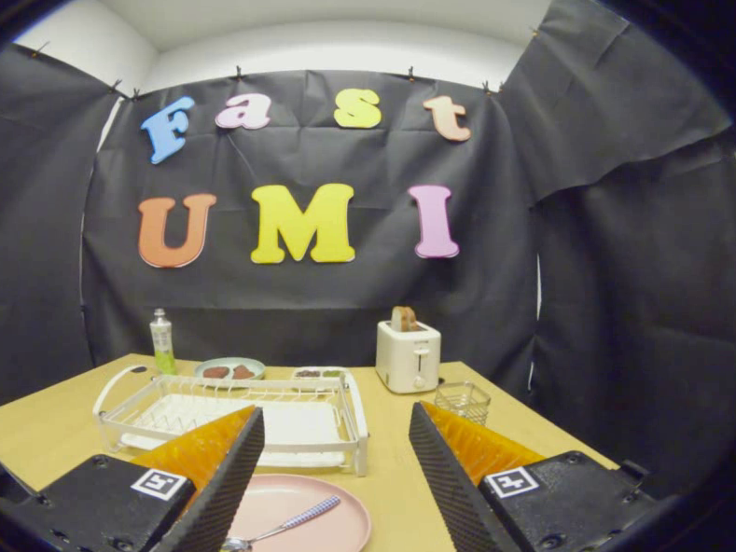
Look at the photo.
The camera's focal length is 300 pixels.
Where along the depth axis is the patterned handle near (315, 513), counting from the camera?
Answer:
0.221 m
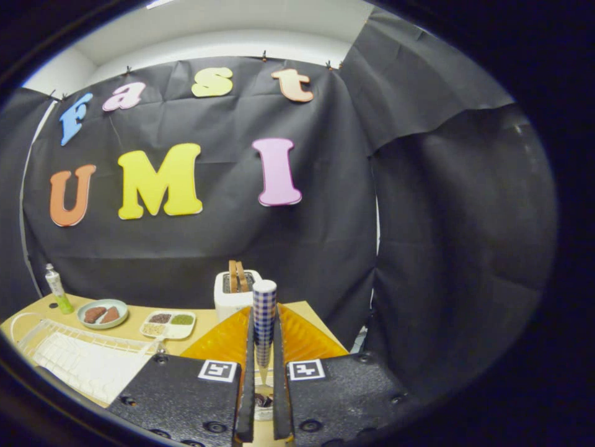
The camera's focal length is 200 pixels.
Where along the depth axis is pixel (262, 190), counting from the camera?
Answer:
0.711 m
